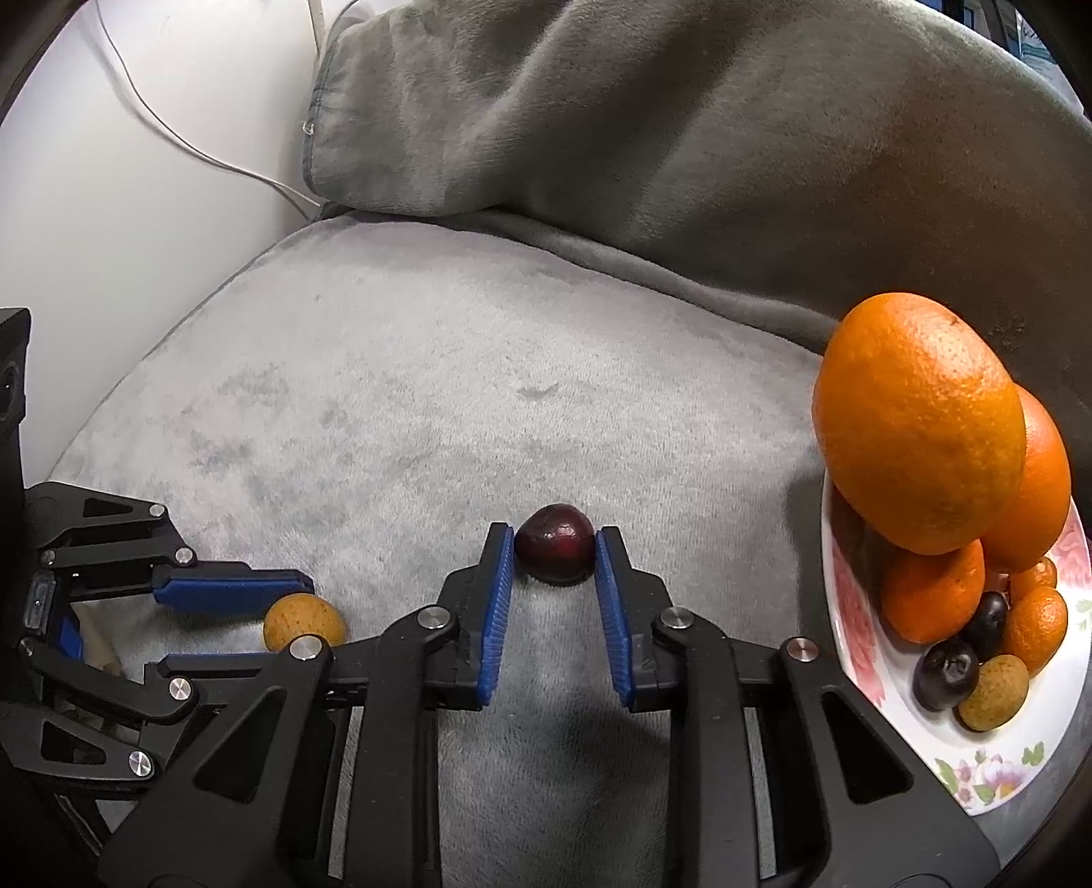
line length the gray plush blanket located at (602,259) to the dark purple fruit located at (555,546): 17 centimetres
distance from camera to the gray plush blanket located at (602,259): 23 centimetres
